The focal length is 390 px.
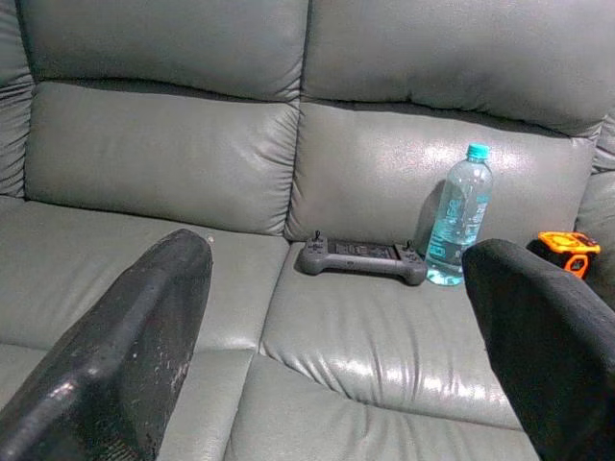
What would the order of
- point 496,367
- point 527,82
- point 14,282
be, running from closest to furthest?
point 496,367, point 14,282, point 527,82

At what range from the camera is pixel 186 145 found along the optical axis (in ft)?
2.451

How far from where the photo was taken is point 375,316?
1.924 ft

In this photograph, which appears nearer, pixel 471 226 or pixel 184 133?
pixel 471 226

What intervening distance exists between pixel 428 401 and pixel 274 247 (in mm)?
387

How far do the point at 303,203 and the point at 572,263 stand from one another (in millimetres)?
483

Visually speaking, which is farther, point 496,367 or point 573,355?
point 496,367

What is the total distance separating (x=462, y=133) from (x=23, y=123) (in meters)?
0.892

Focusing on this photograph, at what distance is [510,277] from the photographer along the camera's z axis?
3.13 inches

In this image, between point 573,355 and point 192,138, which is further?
point 192,138

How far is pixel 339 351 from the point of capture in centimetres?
52.5

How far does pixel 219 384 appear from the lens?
473mm

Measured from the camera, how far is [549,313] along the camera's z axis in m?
0.068

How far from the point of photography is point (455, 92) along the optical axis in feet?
2.336

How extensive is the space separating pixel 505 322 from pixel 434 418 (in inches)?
18.36

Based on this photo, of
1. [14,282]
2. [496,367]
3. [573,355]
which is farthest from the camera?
[14,282]

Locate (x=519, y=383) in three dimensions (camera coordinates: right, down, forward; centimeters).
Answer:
(4.2, 3.1, 7.7)

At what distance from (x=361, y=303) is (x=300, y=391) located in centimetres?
18.4

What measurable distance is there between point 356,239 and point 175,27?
0.507 m

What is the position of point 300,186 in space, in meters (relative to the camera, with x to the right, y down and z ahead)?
(-0.015, -0.076, 0.764)

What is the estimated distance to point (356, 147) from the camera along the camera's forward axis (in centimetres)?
73.5

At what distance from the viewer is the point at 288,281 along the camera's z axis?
65.5 cm

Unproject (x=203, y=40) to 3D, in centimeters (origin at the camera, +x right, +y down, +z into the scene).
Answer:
(-18.9, -33.4, 70.3)
